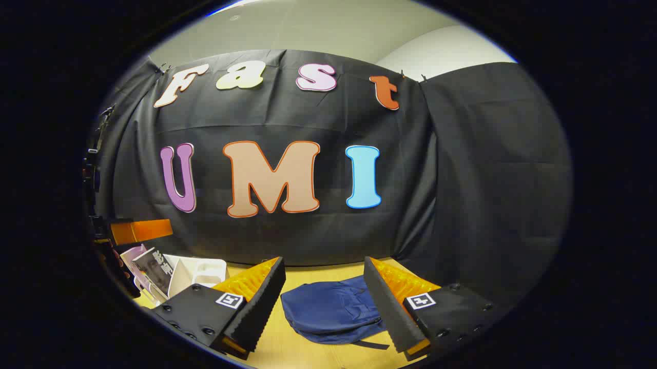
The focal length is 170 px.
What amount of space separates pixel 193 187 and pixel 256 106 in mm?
437

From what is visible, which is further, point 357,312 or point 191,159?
point 191,159

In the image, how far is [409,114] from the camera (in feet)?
2.50

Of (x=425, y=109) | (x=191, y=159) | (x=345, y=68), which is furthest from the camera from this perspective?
(x=425, y=109)

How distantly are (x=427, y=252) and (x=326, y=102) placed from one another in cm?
108.3

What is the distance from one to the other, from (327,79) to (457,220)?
1071 mm

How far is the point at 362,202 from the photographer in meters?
0.70

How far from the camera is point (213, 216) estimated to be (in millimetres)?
532

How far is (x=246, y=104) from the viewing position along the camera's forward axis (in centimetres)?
52.1

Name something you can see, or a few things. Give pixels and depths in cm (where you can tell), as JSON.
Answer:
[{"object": "bookshelf", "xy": [199, 272]}, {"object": "navy schoolbag", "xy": [328, 307], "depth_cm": 33.6}, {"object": "books", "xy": [151, 269]}, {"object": "wooden table", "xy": [277, 353]}]

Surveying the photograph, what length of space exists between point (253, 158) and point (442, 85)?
1.16 m

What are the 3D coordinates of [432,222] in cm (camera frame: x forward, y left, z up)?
(81.0, -59.9, -21.6)

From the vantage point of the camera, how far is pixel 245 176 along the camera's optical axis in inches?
20.90

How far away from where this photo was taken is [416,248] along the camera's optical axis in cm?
80.2

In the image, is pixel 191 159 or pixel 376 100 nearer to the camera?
pixel 191 159

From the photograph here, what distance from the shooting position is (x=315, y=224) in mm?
653

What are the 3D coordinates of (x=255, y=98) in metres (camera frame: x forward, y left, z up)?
(0.529, 0.299, 0.423)

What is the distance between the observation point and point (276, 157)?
570mm
